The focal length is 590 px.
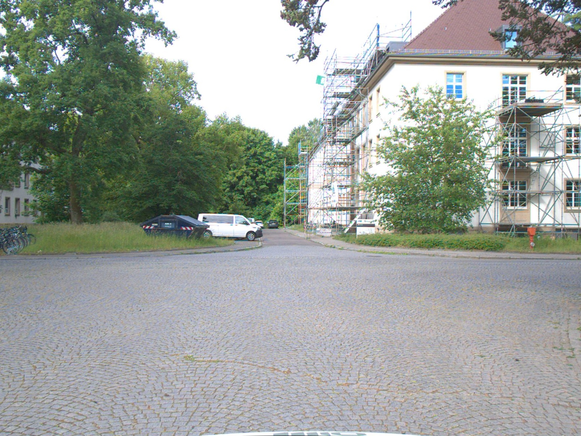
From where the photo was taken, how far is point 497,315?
32.3 feet

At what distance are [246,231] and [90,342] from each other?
38.5 metres

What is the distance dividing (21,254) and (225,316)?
19.8m

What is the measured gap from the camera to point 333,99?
5540 centimetres

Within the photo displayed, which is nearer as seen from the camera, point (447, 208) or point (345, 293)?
point (345, 293)

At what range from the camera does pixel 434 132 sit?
32322 mm

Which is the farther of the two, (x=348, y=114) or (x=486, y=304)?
(x=348, y=114)

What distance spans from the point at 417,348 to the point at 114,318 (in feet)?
15.3

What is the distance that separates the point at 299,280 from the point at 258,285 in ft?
4.70

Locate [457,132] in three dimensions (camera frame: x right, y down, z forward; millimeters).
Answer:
(9752, -4789, 34231)

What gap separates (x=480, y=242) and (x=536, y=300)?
58.3 feet

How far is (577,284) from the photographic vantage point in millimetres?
15084

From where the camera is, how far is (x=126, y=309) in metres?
9.93

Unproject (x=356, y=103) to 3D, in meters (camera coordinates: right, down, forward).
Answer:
(6.08, -10.11, 54.18)

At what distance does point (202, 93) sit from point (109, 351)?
228ft

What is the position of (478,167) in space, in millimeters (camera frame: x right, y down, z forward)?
(10451, -2694, 32696)

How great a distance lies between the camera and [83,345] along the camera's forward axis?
23.2 ft

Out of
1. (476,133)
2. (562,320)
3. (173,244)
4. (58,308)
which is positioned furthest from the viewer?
(476,133)

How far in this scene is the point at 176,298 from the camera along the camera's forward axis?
36.9 feet

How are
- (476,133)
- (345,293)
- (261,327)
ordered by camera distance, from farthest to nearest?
1. (476,133)
2. (345,293)
3. (261,327)

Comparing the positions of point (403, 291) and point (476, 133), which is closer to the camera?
point (403, 291)

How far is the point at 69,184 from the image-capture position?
4789cm

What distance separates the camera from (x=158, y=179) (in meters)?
59.8
